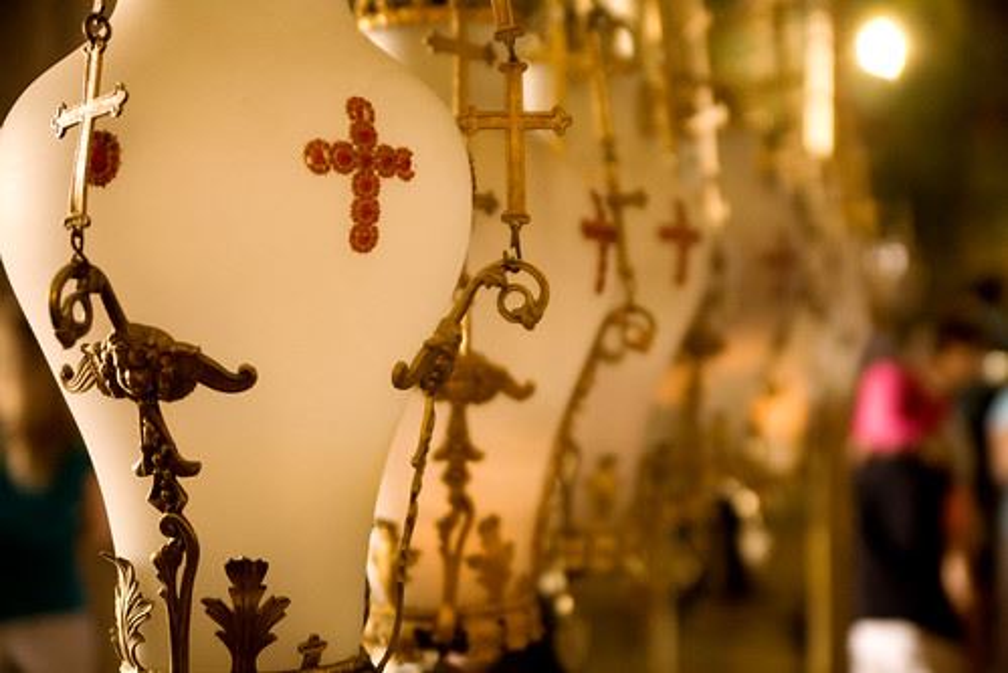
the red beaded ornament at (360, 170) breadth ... 0.05 m.
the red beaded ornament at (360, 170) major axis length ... 0.08 m.
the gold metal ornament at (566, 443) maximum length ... 0.18 m.
